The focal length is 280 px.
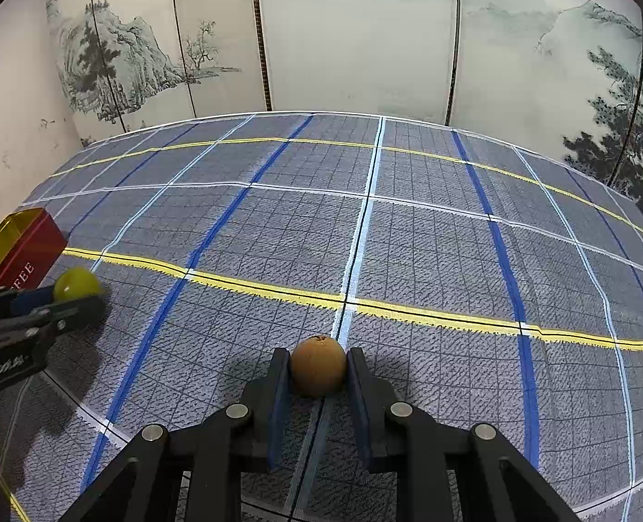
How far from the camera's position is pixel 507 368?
4.51 inches

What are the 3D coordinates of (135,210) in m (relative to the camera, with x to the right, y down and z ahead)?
(-0.184, -0.054, 0.235)

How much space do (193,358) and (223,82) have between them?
959mm

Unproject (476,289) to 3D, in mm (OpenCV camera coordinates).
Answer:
(94, 15, 152)

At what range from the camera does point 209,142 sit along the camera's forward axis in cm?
33.8

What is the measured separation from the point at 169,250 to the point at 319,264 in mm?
112

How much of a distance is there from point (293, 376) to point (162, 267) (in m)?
0.126

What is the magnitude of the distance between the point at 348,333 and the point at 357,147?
0.228 meters

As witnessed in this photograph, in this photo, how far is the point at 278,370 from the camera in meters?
0.097

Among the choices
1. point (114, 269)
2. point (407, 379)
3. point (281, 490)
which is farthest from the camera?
point (114, 269)

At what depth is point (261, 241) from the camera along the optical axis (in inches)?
7.40

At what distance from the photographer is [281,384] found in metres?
0.091

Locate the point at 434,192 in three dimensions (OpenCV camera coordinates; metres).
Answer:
(0.097, -0.060, 0.226)

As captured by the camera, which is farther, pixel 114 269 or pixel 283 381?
pixel 114 269

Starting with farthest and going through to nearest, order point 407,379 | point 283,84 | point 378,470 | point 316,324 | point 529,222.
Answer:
point 283,84
point 529,222
point 316,324
point 407,379
point 378,470

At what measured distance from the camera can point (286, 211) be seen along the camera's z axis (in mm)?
211

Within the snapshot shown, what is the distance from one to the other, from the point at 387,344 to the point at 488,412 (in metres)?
0.062

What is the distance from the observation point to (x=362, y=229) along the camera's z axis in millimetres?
192

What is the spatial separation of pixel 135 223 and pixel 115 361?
14.3cm

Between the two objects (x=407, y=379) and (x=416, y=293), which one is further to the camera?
(x=416, y=293)

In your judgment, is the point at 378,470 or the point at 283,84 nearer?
the point at 378,470

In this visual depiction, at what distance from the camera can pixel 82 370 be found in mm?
117

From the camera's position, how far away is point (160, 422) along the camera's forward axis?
10.2 cm
